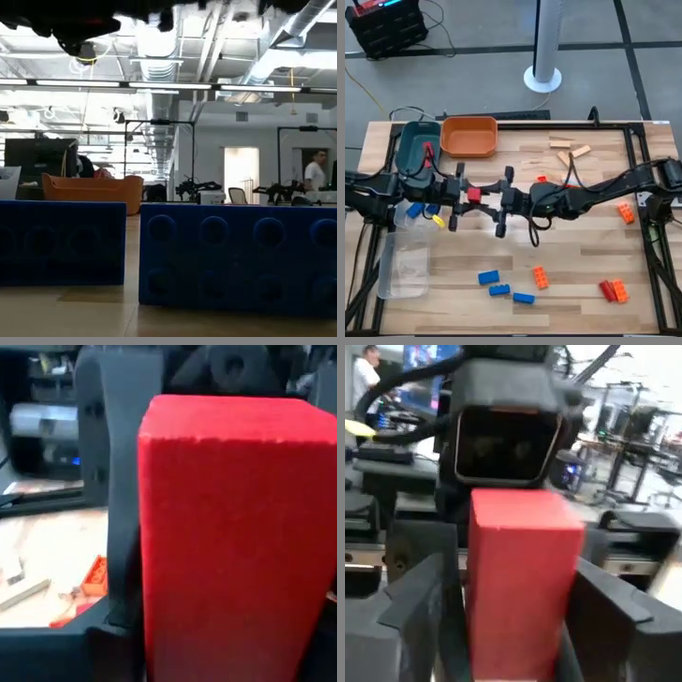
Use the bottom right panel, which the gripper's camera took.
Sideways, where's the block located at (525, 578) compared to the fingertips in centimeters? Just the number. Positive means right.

0.5

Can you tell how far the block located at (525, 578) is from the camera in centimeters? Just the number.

8.5

